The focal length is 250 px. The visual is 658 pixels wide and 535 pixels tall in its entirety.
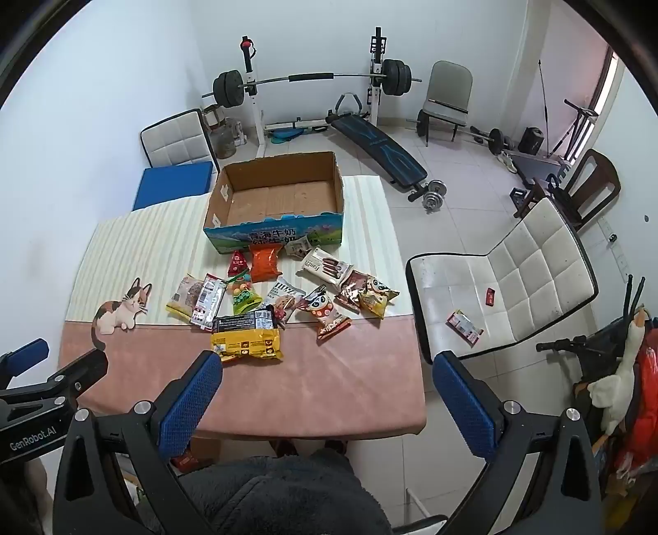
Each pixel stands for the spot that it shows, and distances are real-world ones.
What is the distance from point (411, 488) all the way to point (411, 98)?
115.65 inches

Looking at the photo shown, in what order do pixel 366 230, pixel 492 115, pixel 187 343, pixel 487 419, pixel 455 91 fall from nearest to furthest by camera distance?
pixel 487 419, pixel 187 343, pixel 366 230, pixel 455 91, pixel 492 115

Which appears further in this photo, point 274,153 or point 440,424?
point 274,153

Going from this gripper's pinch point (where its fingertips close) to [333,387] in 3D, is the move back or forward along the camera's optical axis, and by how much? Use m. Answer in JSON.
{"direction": "forward", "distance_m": 0.343}

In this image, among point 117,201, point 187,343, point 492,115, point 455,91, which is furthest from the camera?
point 492,115

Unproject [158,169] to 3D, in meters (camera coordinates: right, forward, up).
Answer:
(-0.903, 1.057, 0.596)

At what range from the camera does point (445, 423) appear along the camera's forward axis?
1006mm

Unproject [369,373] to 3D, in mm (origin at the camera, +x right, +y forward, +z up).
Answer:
(89, 483, -189)

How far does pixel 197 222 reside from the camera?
26.98 inches

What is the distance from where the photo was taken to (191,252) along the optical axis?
0.635 meters

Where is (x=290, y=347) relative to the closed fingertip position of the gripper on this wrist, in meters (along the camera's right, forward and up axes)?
(-0.074, 0.383, -0.103)

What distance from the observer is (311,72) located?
1590mm

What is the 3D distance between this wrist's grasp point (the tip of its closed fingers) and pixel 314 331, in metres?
0.406

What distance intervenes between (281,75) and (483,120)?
2.081 metres

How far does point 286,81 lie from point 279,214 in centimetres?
181.0

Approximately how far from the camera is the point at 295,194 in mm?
695

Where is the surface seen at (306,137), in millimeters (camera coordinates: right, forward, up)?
(-172, 2062, 1299)

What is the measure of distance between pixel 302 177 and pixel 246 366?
534 millimetres

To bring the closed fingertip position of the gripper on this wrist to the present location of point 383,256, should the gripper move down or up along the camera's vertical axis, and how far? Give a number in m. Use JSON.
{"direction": "up", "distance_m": 0.093}

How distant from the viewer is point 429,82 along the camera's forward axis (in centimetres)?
160.5

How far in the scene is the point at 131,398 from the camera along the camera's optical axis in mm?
442

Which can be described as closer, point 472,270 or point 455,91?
point 472,270

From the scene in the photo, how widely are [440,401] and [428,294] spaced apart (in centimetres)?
60.9

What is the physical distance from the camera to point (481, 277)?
880 millimetres

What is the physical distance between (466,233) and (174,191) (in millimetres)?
1758

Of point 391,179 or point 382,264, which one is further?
point 391,179

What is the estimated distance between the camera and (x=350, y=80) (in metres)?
1.656
